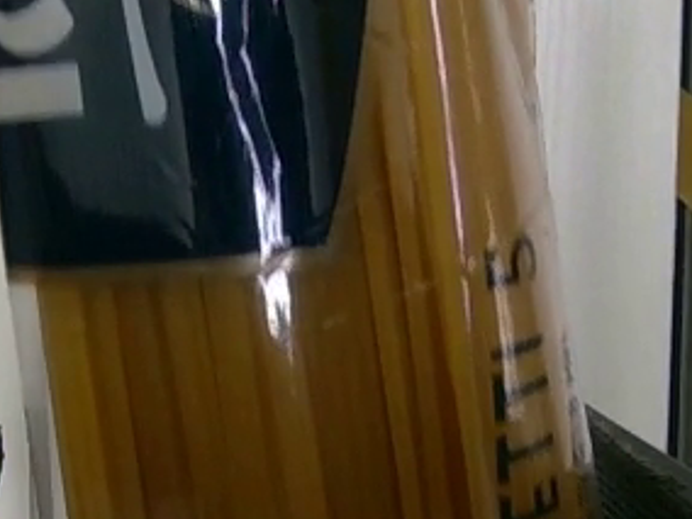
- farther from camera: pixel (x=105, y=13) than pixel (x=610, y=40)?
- no
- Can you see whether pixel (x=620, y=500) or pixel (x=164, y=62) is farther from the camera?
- pixel (x=620, y=500)
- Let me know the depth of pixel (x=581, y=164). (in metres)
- 0.309 m
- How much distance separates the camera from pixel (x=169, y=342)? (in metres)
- 0.087 m
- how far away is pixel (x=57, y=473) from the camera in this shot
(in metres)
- 0.092 m
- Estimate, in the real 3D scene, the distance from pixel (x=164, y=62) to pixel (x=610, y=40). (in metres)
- 0.260 m
